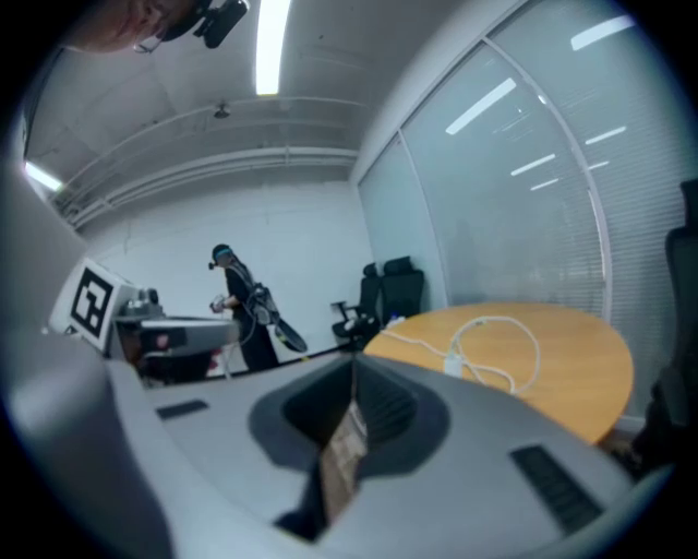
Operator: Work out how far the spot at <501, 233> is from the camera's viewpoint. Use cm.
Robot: Approximately 75.6 centimeters.
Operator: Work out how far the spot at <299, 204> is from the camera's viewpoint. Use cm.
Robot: Approximately 221.3 centimeters.
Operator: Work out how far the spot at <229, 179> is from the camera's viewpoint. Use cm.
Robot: Approximately 189.8 centimeters.
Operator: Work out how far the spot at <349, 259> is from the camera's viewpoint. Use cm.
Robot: Approximately 239.0 centimeters.
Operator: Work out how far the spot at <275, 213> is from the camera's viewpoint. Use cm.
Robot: Approximately 210.6 centimeters.
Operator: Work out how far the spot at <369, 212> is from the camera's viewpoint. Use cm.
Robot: Approximately 214.4 centimeters.
